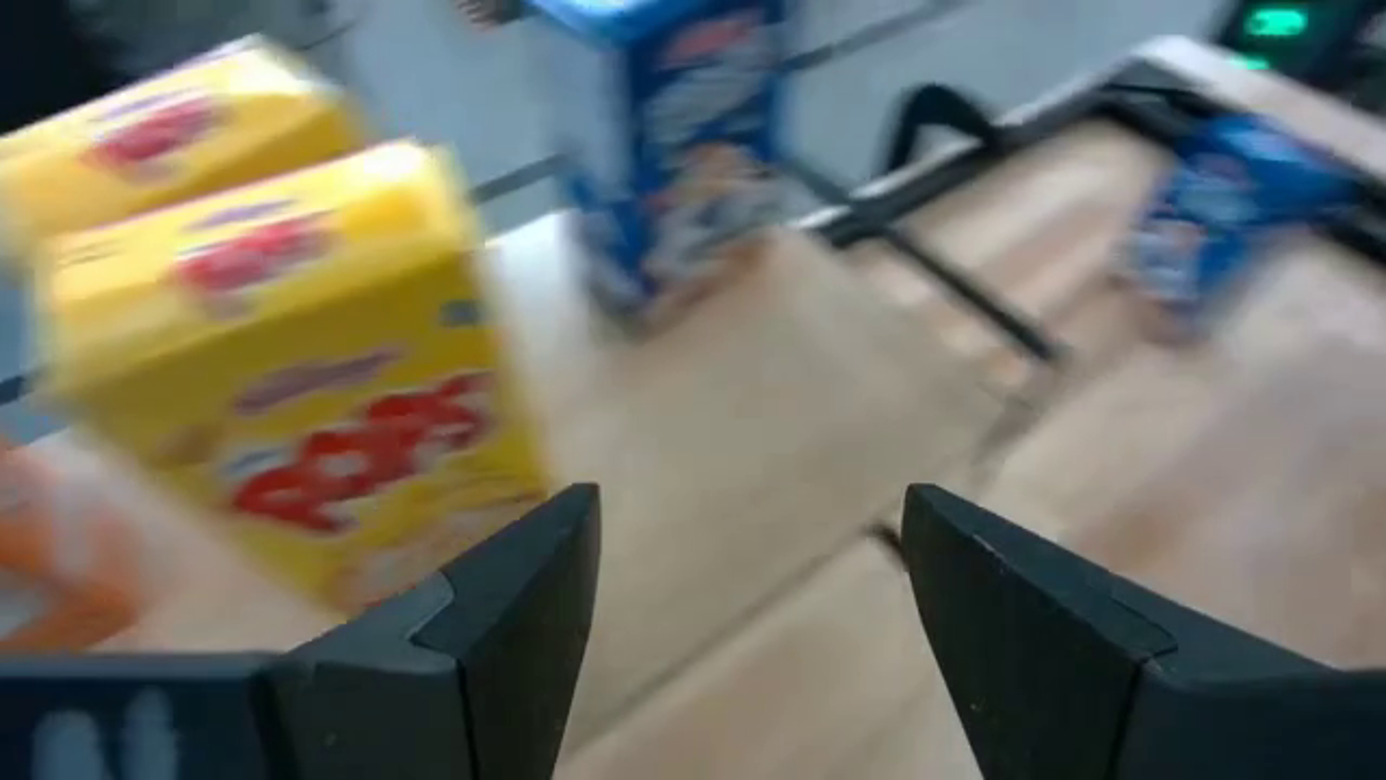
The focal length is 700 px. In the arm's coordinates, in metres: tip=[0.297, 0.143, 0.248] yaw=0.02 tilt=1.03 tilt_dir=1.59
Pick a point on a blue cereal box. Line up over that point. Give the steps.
Blue cereal box: pixel (661, 66)
Where the gripper would land: below the picture
Gap right in the picture ≈ -0.020 m
Gap up in the picture ≈ 0.138 m
Picture right, in the arm's axes = (cos(yaw), sin(yaw)) = (cos(0.02), sin(0.02)) = (1.000, 0.020)
Picture up, in the arm's axes = (-sin(yaw), cos(yaw)) = (-0.020, 1.000)
Move = gap right × picture right + gap up × picture up = -0.020 × (1.000, 0.020) + 0.138 × (-0.020, 1.000) = (-0.023, 0.138) m
New position = tip + move = (0.297, 0.143) + (-0.023, 0.138) = (0.274, 0.281) m
Distance to move = √((-0.023)² + 0.138²) = 0.140 m
Lined up already (within 0.02 m)? 0.140 ≥ 0.02, so no
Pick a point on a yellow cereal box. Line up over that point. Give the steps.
Yellow cereal box: pixel (271, 343)
Where the gripper would land: below the picture
Gap right in the picture ≈ -0.085 m
Gap up in the picture ≈ 0.030 m
Picture right, in the arm's axes = (cos(yaw), sin(yaw)) = (cos(0.02), sin(0.02)) = (1.000, 0.020)
Picture up, in the arm's axes = (-sin(yaw), cos(yaw)) = (-0.020, 1.000)
Move = gap right × picture right + gap up × picture up = -0.085 × (1.000, 0.020) + 0.030 × (-0.020, 1.000) = (-0.086, 0.028) m
New position = tip + move = (0.297, 0.143) + (-0.086, 0.028) = (0.211, 0.171) m
Distance to move = √((-0.086)² + 0.028²) = 0.090 m
Lined up already (within 0.02 m)? 0.090 ≥ 0.02, so no
